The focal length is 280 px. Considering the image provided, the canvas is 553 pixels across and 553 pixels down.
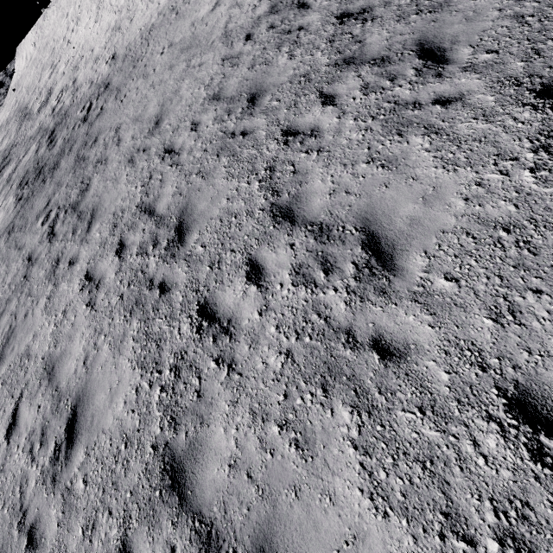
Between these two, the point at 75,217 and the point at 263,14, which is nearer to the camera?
the point at 75,217

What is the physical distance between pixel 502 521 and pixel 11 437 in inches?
303

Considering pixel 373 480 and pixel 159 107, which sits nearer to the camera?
pixel 373 480

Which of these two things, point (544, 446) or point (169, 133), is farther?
point (169, 133)

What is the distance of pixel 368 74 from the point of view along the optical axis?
559 centimetres

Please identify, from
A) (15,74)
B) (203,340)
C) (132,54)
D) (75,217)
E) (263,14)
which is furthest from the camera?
(15,74)

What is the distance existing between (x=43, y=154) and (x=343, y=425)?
19.2 metres

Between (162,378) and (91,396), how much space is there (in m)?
1.65

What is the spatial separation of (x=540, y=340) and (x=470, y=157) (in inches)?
99.3

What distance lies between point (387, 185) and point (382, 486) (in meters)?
3.77

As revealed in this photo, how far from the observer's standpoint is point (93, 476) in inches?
162

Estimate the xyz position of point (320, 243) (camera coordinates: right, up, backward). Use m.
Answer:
(0.68, 0.51, -4.22)

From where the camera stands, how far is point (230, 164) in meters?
6.29

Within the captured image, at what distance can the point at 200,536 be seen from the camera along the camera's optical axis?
313 centimetres

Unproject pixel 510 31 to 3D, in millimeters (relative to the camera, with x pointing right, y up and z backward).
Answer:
(3797, 3980, -4492)

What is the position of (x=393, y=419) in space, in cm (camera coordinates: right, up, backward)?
(120, -147, -284)

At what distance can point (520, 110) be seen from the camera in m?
3.79

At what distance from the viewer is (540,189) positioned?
127 inches

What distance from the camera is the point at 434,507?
2.42 m

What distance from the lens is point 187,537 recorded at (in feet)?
10.4

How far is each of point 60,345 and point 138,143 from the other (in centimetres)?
677

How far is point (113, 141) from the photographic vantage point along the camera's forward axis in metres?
10.5

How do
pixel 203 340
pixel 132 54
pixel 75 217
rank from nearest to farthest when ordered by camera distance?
1. pixel 203 340
2. pixel 75 217
3. pixel 132 54
